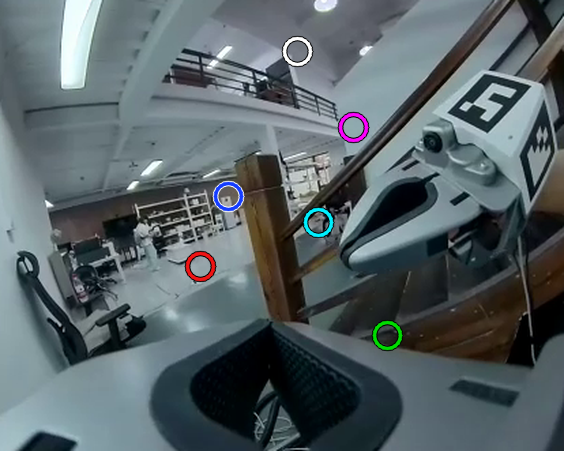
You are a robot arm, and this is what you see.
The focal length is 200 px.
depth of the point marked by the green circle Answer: roughly 85cm
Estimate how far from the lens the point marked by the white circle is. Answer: roughly 489cm
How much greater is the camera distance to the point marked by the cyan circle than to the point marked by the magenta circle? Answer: roughly 318cm
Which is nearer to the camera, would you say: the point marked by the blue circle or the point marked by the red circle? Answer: the point marked by the red circle
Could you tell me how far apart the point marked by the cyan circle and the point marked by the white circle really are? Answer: roughly 500cm
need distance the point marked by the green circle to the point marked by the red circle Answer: roughly 419cm
